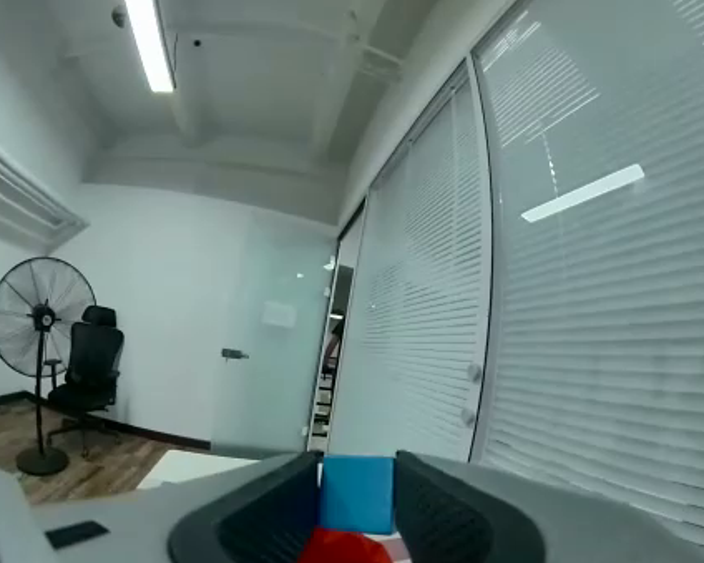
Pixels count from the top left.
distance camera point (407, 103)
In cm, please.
~141.0 cm
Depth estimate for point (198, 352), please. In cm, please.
~200.2 cm
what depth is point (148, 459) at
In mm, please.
~1354 mm
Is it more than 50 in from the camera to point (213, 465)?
no
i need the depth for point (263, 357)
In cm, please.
~213.8 cm
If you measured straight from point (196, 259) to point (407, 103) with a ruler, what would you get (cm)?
~214.8 cm
